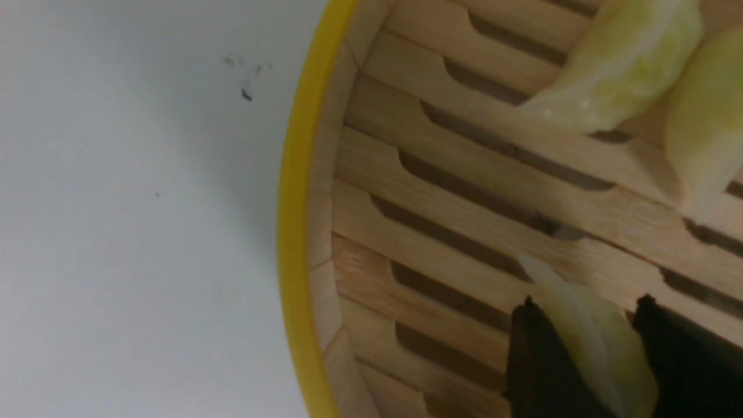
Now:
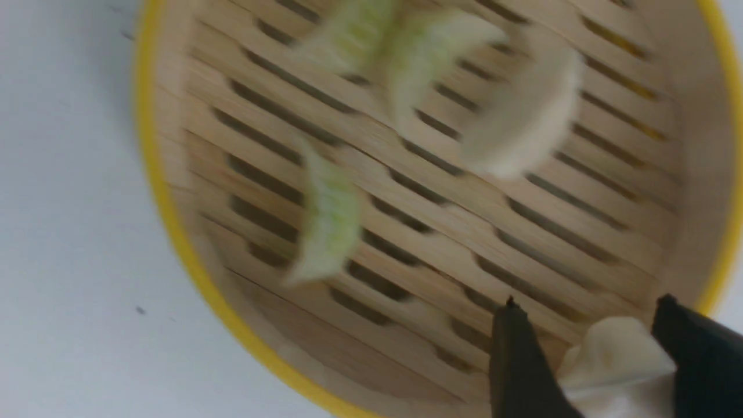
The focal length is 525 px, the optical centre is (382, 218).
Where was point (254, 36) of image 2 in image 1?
[440, 84]
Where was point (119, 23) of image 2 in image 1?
[229, 79]
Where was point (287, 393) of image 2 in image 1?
out of view
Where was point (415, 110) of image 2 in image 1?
[718, 179]
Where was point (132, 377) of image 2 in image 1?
out of view
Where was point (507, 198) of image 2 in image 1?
out of view
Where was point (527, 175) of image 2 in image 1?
out of view
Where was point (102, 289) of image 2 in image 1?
out of view
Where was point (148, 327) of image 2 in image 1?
out of view
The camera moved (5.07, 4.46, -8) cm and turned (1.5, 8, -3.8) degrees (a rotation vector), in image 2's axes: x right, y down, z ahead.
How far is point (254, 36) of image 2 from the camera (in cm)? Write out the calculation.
In image 1: (440, 84)
Lens distortion: small
Without the rotation = (440, 84) rotated by (-1.5, -8, 3.8) degrees = (375, 101)
Shift in x = 375 − 254 = 121 px
Pixels from centre = 375 − 382 = -7 px
Depth = (focal length × move right − pixels from centre × move ahead) ÷ shift = (525 × 5.07 − (-7) × (-8)) ÷ 121 = (2661.75 − 56) ÷ 121 = 2605.75 ÷ 121 = 21.5 cm
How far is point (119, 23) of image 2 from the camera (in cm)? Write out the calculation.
In image 1: (229, 79)
Lens distortion: small
Without the rotation = (229, 79) rotated by (-1.5, -8, 3.8) degrees = (157, 74)
Shift in y = 74 − 23 = 51 px
Pixels from centre = 74 − 218 = -144 px
Depth = (focal length × move down − pixels from centre × move ahead) ÷ shift = (525 × 4.46 − (-144) × (-8)) ÷ 51 = (2341.5 − 1152) ÷ 51 = 1189.5 ÷ 51 = 23.3 cm
